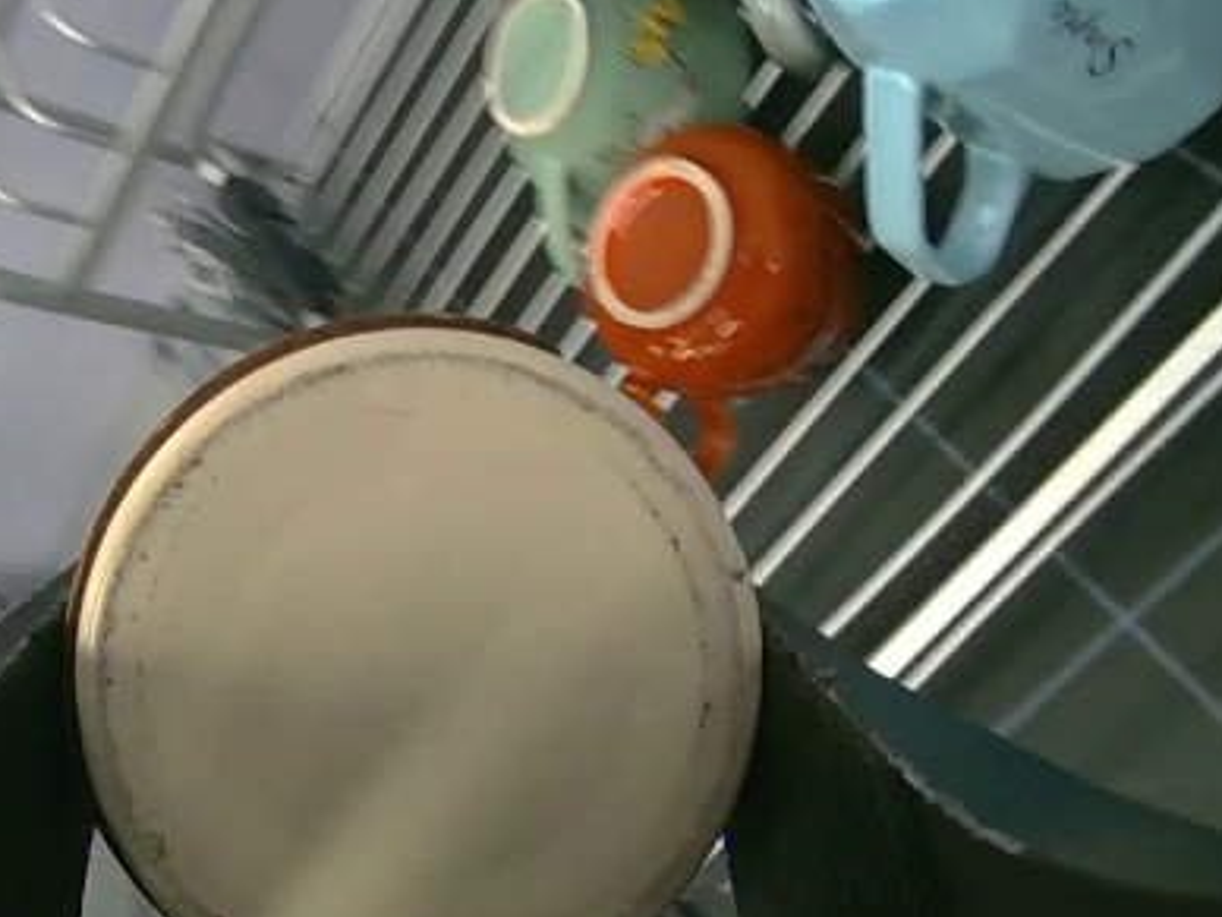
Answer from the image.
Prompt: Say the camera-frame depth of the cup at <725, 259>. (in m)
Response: 0.342m

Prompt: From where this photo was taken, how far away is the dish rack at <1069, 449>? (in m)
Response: 0.368m

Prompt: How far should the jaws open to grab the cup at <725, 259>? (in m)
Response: 0.076m

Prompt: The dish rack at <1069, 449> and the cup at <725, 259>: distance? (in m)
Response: 0.124m

